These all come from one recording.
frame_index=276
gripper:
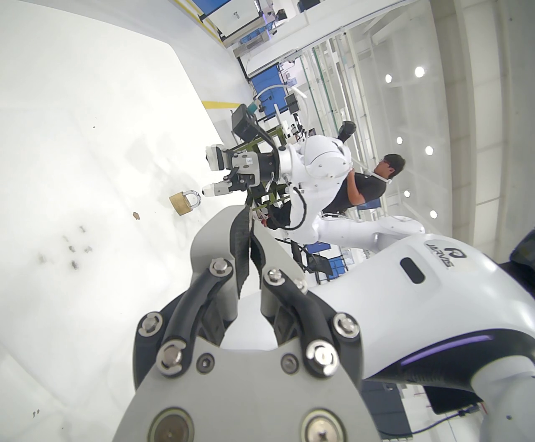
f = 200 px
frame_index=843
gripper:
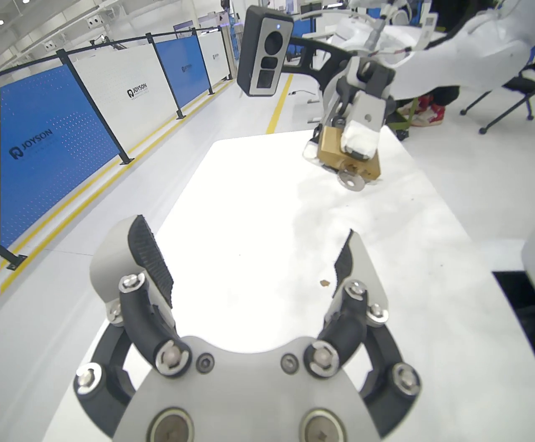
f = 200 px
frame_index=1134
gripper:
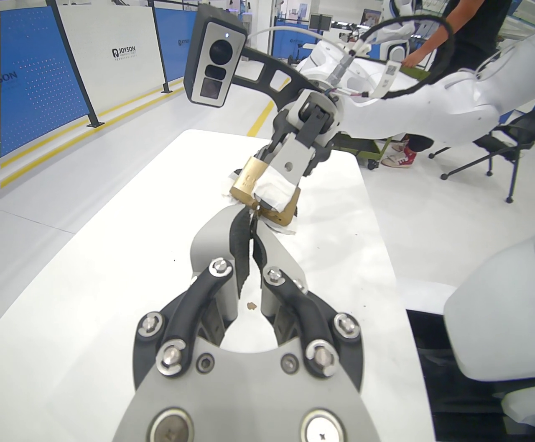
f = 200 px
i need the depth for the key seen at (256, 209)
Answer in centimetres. 12.6 cm.
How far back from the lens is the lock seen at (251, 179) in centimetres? 12.8 cm.
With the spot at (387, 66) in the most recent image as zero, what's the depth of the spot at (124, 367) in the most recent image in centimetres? 8.7 cm.
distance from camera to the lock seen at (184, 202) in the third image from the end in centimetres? 40.8 cm.
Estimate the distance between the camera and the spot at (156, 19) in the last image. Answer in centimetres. 237.6 cm.
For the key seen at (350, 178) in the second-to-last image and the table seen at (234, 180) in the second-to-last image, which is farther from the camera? The table.
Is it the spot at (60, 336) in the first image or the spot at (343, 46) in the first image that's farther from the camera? The spot at (343, 46) in the first image.
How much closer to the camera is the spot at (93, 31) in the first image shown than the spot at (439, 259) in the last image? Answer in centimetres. 87.5 cm.
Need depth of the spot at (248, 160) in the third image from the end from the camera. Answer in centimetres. 38.6 cm.
